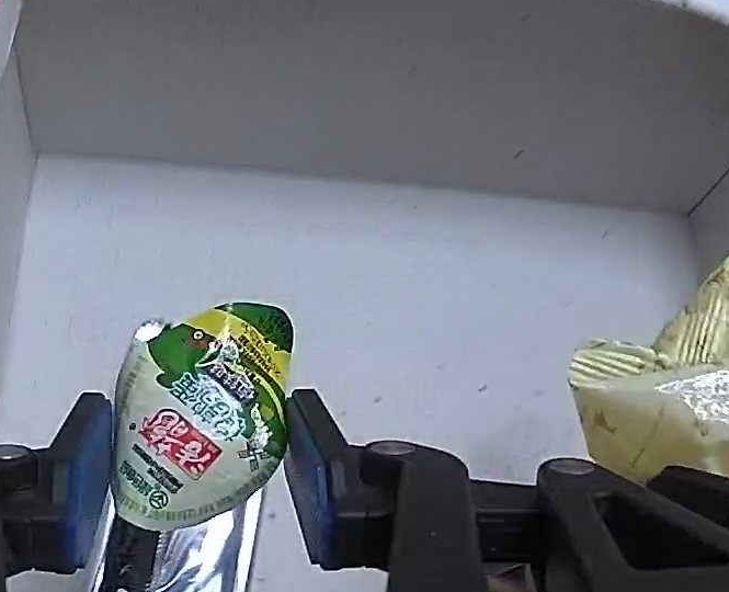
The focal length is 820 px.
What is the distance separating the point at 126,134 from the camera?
27.6cm

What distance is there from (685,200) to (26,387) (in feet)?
0.88

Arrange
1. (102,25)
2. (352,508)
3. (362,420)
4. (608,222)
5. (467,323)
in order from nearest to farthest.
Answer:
1. (352,508)
2. (102,25)
3. (362,420)
4. (467,323)
5. (608,222)

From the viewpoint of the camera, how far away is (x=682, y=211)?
13.24 inches

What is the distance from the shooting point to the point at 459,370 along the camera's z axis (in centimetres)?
28.7

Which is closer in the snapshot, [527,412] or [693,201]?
[527,412]

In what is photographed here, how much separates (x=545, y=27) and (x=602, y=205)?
106 millimetres

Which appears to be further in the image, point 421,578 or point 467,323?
point 467,323

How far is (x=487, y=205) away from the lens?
0.32 meters

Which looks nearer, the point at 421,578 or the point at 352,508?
the point at 421,578

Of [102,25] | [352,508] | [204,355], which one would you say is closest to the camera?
[352,508]

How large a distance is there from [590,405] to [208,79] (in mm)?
161

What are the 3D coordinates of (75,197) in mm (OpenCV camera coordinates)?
(-103, -35, 280)

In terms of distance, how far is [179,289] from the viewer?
27.5 cm

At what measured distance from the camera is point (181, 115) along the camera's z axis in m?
0.27

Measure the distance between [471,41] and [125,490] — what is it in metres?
0.18

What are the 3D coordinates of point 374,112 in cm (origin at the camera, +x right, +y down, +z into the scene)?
(0.4, -6.2, 27.5)

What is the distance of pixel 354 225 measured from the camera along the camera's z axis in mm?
301

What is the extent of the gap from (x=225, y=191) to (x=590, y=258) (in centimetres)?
14.6

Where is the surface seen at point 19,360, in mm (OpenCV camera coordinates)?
(-112, 23, 251)

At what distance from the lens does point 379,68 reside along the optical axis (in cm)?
25.6

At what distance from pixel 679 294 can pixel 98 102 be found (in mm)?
239

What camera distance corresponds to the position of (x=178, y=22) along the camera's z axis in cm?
23.2
